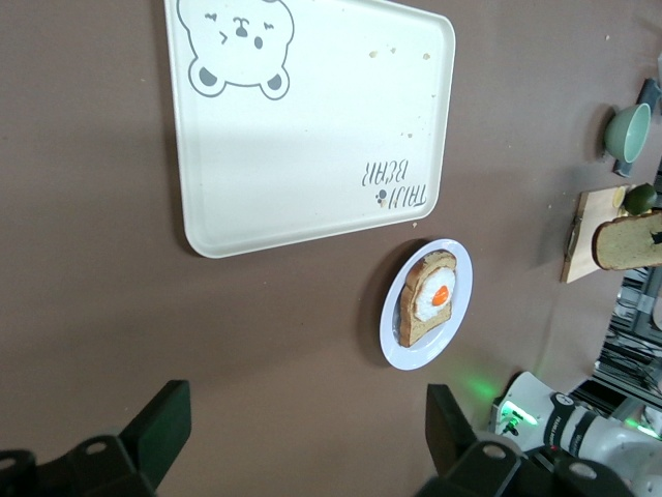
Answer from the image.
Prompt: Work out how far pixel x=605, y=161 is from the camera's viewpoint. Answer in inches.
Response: 39 inches

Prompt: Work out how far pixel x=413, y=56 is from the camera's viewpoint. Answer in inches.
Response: 20 inches

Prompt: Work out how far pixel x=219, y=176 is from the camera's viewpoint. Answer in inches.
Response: 16 inches

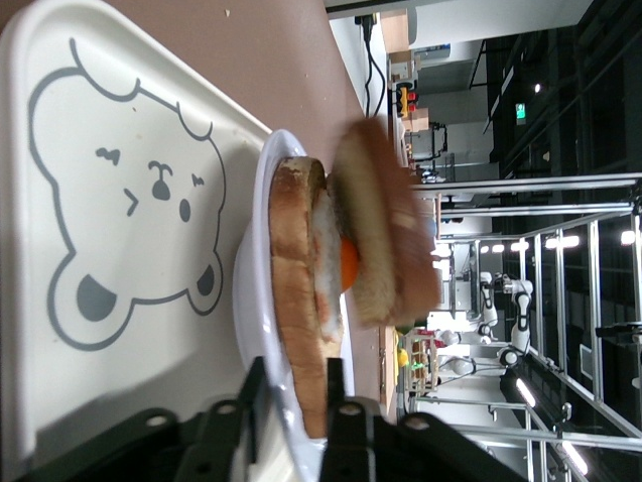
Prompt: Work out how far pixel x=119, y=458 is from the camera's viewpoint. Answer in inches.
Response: 4 inches

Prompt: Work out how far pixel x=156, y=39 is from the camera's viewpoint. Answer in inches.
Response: 7 inches

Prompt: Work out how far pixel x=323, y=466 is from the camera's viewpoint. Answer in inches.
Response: 3 inches

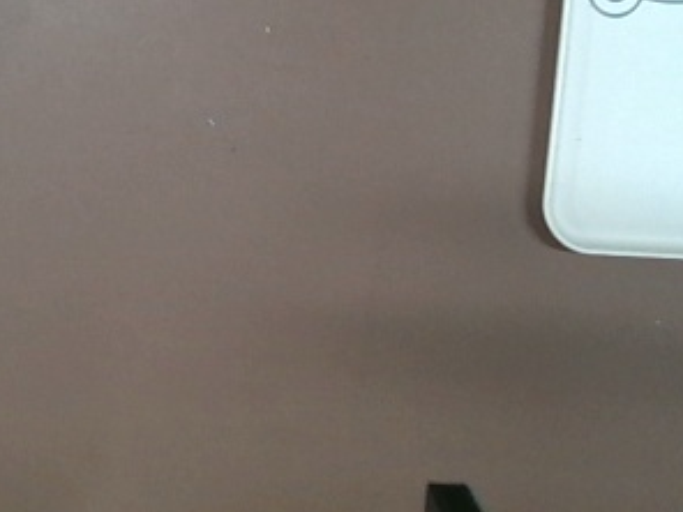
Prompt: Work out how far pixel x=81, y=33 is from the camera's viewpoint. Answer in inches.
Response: 22 inches

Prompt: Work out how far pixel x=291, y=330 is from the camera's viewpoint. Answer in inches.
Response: 24 inches

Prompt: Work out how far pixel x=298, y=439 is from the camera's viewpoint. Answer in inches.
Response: 25 inches

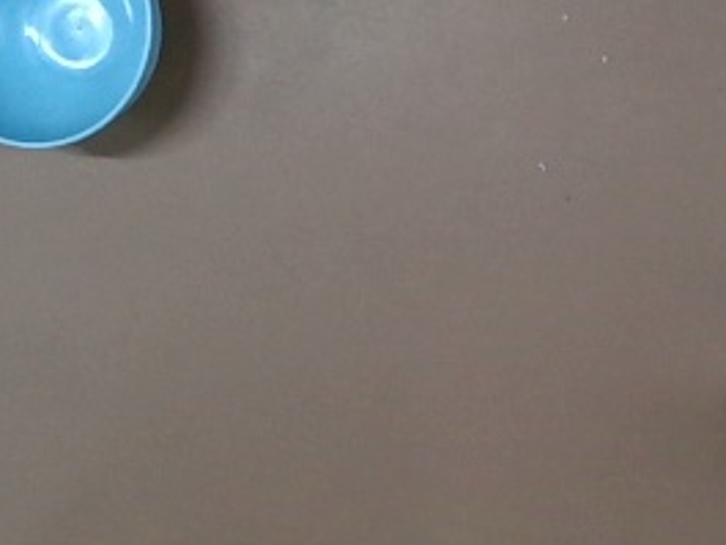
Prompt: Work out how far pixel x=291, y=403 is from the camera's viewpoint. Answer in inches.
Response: 26 inches

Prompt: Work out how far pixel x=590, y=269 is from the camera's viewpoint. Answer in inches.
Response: 24 inches

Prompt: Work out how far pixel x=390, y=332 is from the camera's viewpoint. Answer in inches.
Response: 25 inches

